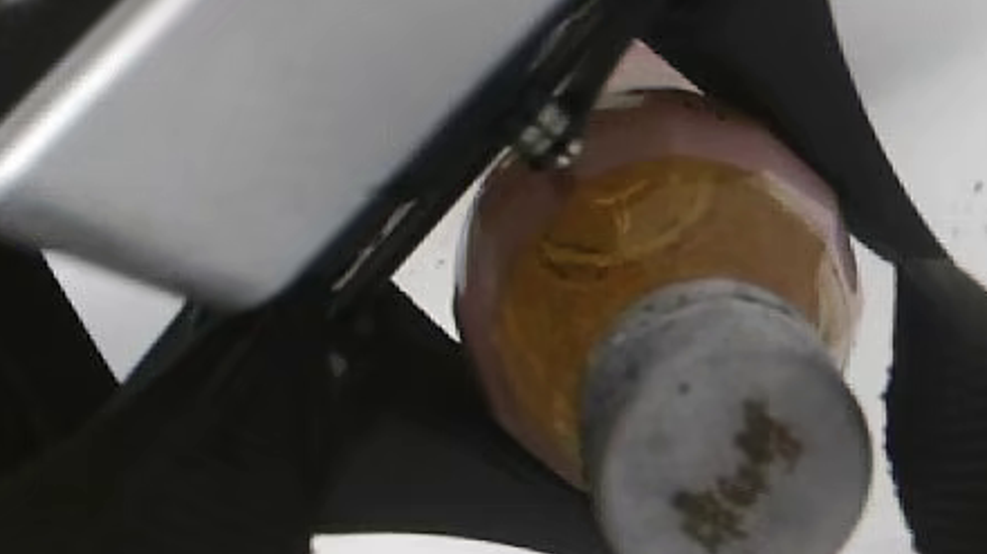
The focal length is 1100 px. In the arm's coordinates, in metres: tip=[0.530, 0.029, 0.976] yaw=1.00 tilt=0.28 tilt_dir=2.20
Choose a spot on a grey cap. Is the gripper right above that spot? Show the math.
Grey cap: pixel (723, 425)
Going straight down, the gripper lands at: (620, 350)
Offset right in the picture ≈ 0.010 m
Offset up in the picture ≈ -0.005 m
Picture right, in the arm's axes = (cos(yaw), sin(yaw)) = (cos(1.00), sin(1.00)) = (0.540, 0.841)
Picture up, in the arm's axes = (-sin(yaw), cos(yaw)) = (-0.841, 0.540)
Move = offset right × picture right + offset up × picture up = 0.010 × (0.540, 0.841) + (-0.005) × (-0.841, 0.540) = (0.010, 0.006) m
Goal = tip + move = (0.530, 0.029) + (0.010, 0.006) = (0.540, 0.035) m
Length of the move = √(0.010² + 0.006²) = 0.012 m
Lined up (within 0.02 m)? 0.012 < 0.02, so yes
